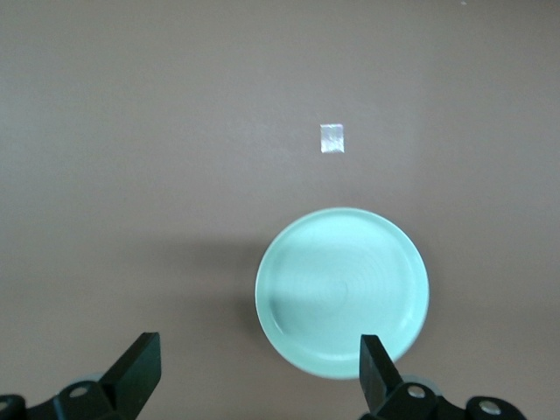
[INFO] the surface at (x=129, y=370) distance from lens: 0.12 m.
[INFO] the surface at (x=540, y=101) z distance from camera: 0.36 m.
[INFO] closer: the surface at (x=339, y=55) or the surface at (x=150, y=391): The surface at (x=150, y=391).
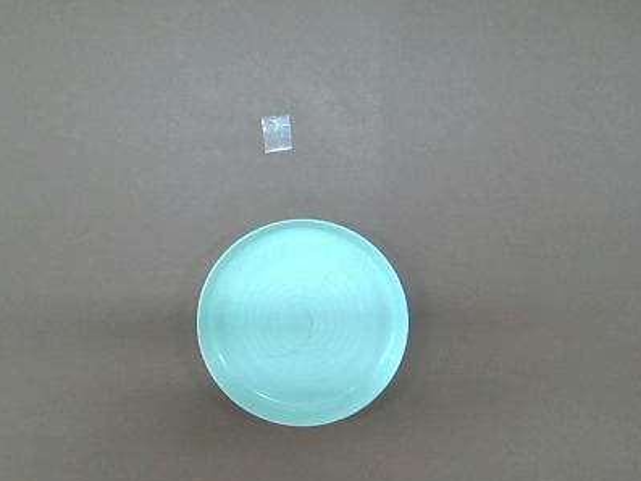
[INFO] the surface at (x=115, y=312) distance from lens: 0.55 m.
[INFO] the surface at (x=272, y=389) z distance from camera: 0.56 m.
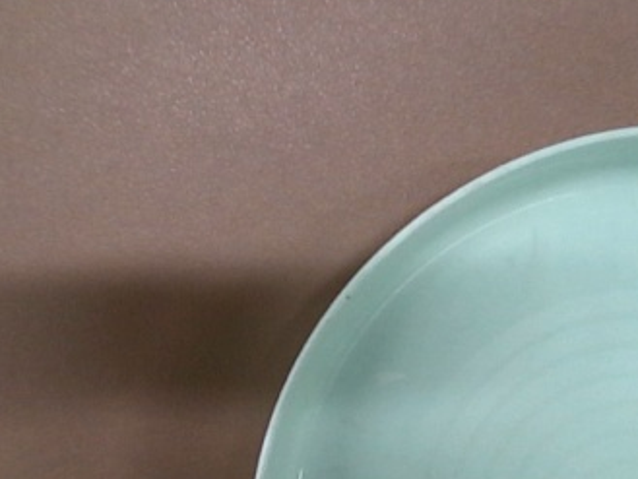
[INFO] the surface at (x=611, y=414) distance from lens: 0.17 m.
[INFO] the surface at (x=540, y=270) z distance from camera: 0.16 m.
